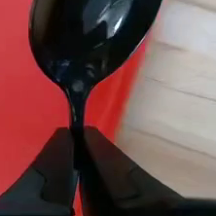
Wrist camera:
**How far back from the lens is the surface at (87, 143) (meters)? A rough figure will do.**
0.09

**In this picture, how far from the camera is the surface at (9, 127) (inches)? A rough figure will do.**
7

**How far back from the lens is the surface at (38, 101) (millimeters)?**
184

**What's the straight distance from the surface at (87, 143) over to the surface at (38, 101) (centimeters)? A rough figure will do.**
10

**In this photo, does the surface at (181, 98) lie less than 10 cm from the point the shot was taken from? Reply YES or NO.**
NO

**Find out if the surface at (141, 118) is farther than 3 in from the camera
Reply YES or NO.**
YES

